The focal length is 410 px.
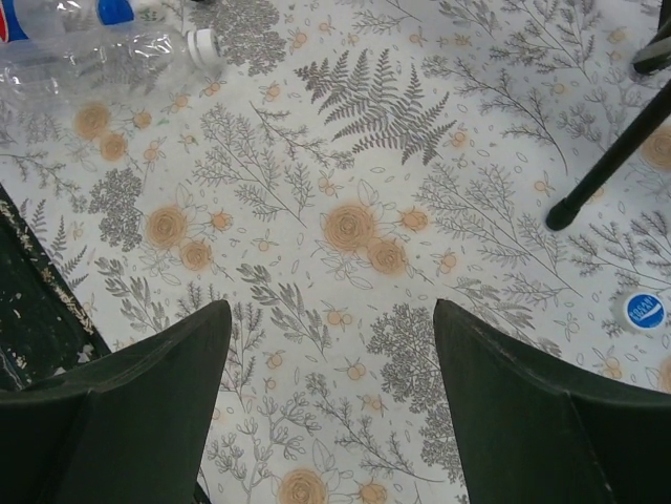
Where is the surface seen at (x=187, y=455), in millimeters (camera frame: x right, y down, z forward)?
(-39, 52, 106)

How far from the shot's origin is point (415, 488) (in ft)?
1.028

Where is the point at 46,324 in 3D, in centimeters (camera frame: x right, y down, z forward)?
(-27.6, 6.5, 38.9)

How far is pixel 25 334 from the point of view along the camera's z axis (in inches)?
15.32

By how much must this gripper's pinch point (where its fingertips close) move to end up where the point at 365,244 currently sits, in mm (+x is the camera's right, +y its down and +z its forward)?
(26, -30, 203)

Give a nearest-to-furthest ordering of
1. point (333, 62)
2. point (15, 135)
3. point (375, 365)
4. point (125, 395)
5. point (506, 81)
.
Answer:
point (125, 395) → point (375, 365) → point (506, 81) → point (333, 62) → point (15, 135)

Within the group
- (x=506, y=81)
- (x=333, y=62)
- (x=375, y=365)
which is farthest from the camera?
(x=333, y=62)

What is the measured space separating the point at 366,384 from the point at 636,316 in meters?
0.207

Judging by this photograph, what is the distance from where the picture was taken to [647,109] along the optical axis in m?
0.235

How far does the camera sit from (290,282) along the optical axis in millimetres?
356

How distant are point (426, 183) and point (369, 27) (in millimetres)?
163

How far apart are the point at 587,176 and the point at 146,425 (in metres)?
0.306

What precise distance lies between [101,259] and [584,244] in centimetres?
42.5

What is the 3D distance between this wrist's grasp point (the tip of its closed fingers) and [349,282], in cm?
19.9

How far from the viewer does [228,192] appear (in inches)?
14.93

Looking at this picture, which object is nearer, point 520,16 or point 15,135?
point 520,16

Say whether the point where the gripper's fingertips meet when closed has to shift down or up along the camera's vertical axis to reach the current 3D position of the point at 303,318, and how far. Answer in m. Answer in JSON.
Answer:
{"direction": "down", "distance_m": 0.033}

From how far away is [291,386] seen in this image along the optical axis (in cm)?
34.0

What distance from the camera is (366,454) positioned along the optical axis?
1.060 feet

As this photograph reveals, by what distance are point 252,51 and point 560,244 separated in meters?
0.332

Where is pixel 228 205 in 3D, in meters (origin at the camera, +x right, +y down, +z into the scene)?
(-0.099, -0.047, 0.377)

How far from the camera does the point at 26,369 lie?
15.02 inches

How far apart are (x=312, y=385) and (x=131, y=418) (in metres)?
0.272

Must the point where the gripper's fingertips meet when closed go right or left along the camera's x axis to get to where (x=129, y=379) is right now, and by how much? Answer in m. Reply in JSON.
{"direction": "left", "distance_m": 0.038}

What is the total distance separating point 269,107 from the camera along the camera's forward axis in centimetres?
38.8

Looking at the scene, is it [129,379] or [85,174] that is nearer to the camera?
[129,379]

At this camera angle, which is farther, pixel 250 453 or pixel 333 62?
pixel 333 62
